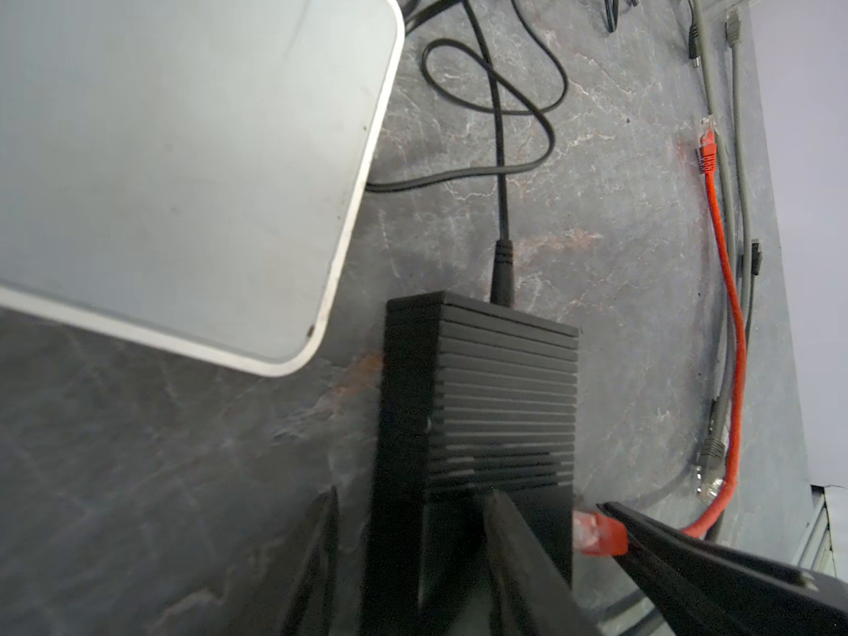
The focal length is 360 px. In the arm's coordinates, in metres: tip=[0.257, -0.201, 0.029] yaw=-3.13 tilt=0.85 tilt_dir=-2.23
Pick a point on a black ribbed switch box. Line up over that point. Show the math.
Black ribbed switch box: pixel (479, 365)
Where the gripper would land: (400, 520)
Error right in the image ≈ 0.018 m
Error up in the image ≈ 0.037 m
Image right, in the arm's axes = (cos(yaw), sin(yaw)) = (cos(-3.13), sin(-3.13)) = (-1.000, -0.012)
Image up, in the arm's axes = (-sin(yaw), cos(yaw)) = (0.012, -1.000)
Move = error right × image right + error up × image up = 0.018 × (-1.000, -0.012) + 0.037 × (0.012, -1.000) = (-0.018, -0.037) m
Target = tip + move = (0.257, -0.201) + (-0.018, -0.037) = (0.239, -0.238) m
Length of the move = √((-0.018)² + (-0.037)²) = 0.041 m
Lined up before moving (within 0.02 m)? 0.041 ≥ 0.02, so no
